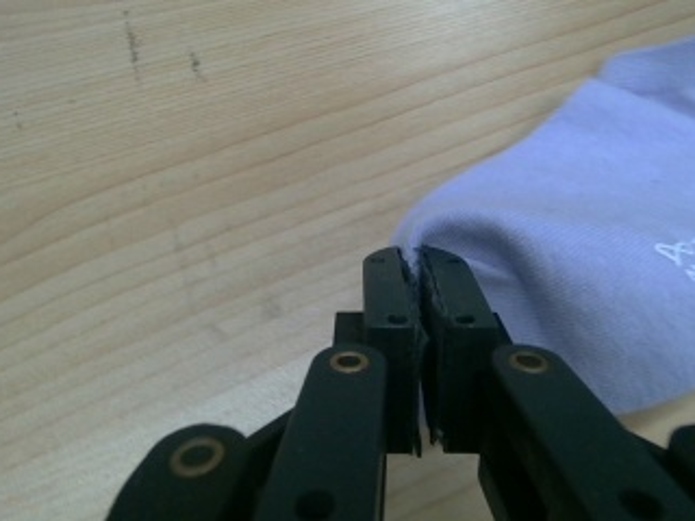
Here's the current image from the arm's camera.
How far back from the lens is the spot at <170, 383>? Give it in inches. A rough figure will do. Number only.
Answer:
5
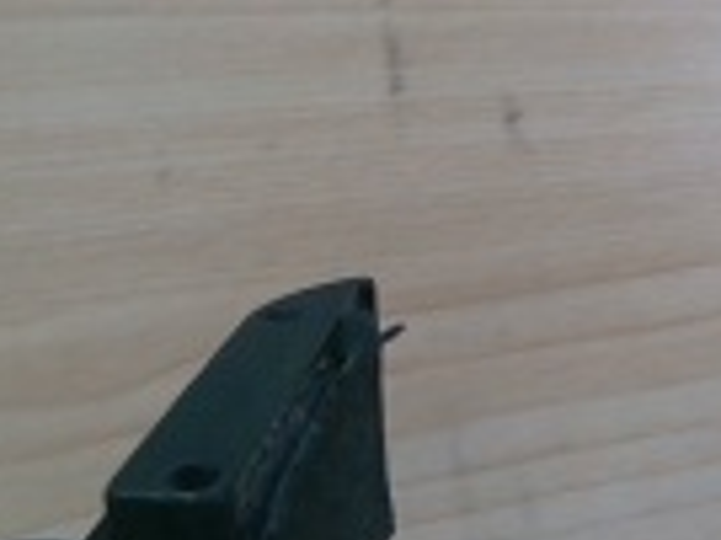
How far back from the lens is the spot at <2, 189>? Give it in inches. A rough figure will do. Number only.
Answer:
8
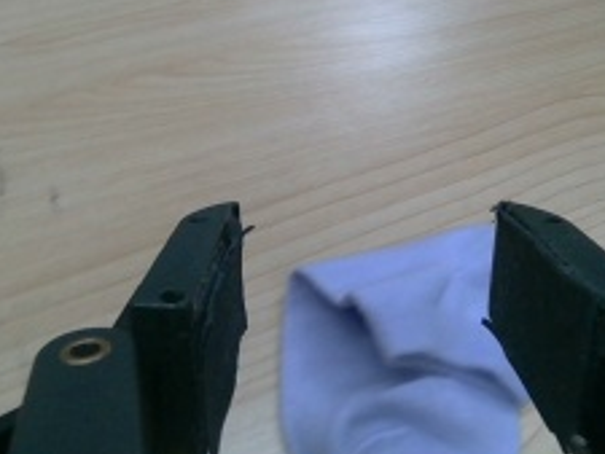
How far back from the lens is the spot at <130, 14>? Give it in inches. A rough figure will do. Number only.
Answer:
13
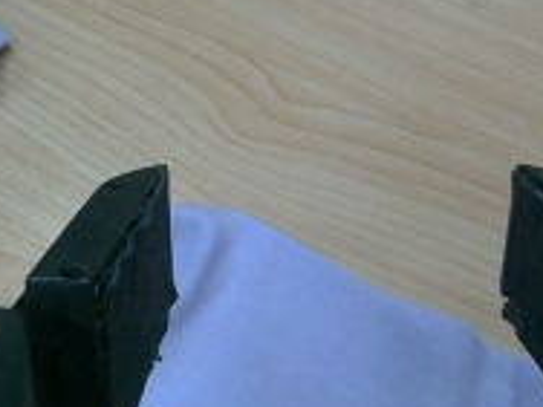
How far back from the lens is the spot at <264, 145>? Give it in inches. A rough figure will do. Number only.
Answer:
9
